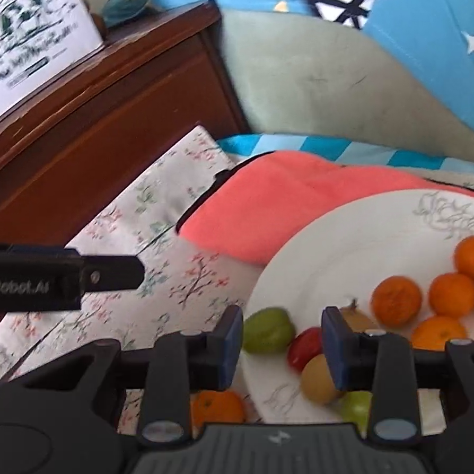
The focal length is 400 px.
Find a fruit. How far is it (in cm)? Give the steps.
Position in the image: (267, 331)
Opposite edges: (268, 307), (268, 353)
Size in the image = 353 − 307 = 46 px
Actual size ≈ 2.7 cm
Distance = focal length × actual size ÷ size in the image = 400 × 2.7 ÷ 46 = 23.5 cm
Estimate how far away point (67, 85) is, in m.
0.327
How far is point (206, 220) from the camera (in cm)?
33.6
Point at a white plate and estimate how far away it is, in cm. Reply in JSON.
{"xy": [335, 262], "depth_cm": 27.6}
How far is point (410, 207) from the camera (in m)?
0.280
